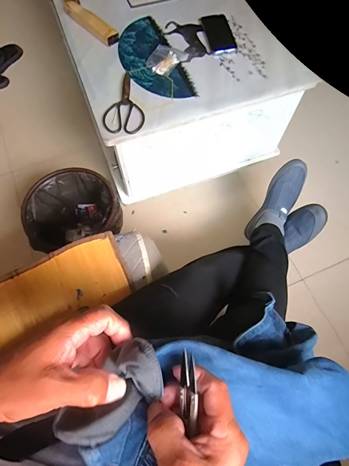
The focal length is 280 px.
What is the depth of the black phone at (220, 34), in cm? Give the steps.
Edge pixels: (212, 15), (225, 53)
Physical size across the line of sight ≈ 11.7 cm
Apparent size = √((225 − 212)² + (53 − 15)²) = 40 px
Depth = focal length × physical size ÷ apparent size = 280 × 11.7 ÷ 40 = 81.9 cm
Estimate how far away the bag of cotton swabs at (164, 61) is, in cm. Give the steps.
Edge pixels: (157, 46), (186, 60)
Physical size across the line of sight ≈ 8.8 cm
Apparent size = √((186 − 157)² + (60 − 46)²) = 32 px
Depth = focal length × physical size ÷ apparent size = 280 × 8.8 ÷ 32 = 77.0 cm
